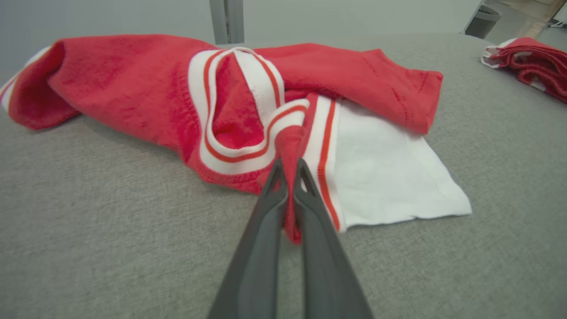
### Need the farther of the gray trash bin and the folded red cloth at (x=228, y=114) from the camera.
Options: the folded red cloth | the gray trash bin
the gray trash bin

